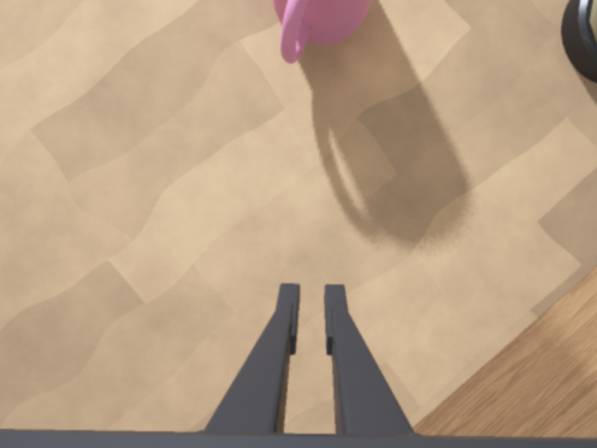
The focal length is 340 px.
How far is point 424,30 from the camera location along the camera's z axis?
0.259 metres

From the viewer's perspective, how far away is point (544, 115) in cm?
26.1

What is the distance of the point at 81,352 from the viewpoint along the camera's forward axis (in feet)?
0.888

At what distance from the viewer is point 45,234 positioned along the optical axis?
0.267 metres

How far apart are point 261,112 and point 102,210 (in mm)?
143

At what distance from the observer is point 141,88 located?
10.33 inches

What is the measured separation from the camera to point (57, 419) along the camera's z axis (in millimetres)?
273

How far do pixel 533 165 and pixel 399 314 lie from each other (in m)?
0.163

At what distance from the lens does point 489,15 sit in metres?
0.258

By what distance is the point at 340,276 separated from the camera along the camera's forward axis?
26.7cm

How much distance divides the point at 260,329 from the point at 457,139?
0.219 meters

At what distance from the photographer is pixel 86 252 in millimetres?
268

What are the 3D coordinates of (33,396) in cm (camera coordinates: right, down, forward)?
(-20.5, 13.4, 27.2)

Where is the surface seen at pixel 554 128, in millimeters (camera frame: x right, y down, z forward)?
(208, -78, 262)

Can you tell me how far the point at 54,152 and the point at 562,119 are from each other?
40.0cm

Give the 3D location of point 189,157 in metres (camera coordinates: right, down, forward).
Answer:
(-0.084, -0.052, 0.264)
